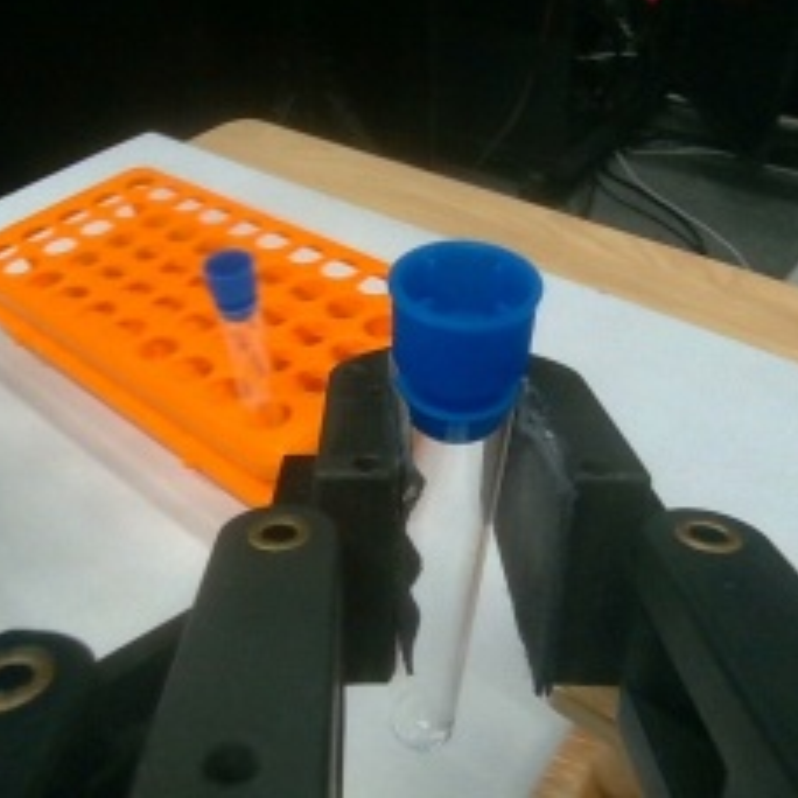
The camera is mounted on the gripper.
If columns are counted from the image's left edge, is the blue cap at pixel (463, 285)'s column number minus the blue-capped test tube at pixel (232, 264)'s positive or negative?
Positive.
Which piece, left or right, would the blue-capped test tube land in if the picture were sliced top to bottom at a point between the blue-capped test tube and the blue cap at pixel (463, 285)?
Left.
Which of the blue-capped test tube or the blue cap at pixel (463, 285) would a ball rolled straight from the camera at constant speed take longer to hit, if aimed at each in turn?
The blue-capped test tube.
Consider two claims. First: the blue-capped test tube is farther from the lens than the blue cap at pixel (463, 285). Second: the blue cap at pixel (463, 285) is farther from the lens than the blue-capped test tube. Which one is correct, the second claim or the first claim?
The first claim.
